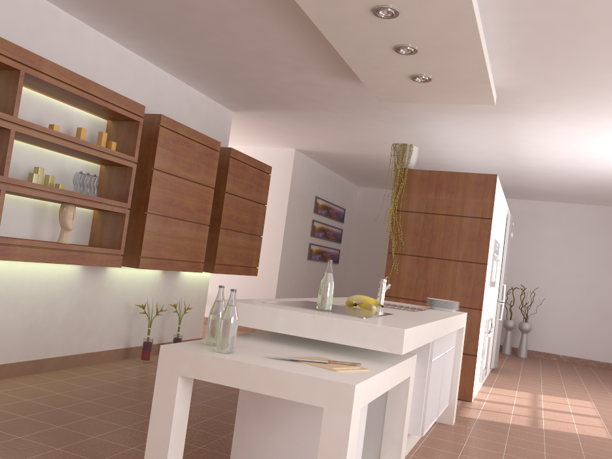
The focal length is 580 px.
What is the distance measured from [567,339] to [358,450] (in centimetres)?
778

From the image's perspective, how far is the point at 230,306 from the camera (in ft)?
6.91

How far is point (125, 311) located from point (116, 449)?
2207 millimetres

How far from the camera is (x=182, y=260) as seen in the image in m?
4.95

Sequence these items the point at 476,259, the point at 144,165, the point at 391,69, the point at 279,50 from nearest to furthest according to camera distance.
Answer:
the point at 391,69, the point at 279,50, the point at 144,165, the point at 476,259

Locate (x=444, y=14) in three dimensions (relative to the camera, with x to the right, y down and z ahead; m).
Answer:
(0.71, -1.10, 2.96)

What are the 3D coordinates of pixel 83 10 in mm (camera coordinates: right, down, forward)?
(-1501, -1475, 3947)

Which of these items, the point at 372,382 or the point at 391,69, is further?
the point at 391,69

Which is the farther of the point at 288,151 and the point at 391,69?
the point at 288,151

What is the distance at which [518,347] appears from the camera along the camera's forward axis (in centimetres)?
925

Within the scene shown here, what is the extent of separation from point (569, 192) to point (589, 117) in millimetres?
3837

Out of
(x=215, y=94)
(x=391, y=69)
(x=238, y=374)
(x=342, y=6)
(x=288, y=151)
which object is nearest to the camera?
(x=238, y=374)

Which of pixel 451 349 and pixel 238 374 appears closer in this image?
pixel 238 374

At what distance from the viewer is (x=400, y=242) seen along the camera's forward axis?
17.6ft

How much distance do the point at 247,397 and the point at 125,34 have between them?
302 centimetres

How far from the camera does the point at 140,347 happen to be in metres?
5.12

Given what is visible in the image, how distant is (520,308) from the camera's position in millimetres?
8949

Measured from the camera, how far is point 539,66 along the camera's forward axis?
3.83m

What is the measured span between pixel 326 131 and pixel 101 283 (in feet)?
10.0

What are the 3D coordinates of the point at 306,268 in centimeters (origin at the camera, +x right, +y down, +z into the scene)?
(0, 57, 854)

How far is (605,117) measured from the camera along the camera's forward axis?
4697 mm

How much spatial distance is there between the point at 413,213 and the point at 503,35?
215cm

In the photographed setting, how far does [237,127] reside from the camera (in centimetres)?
690
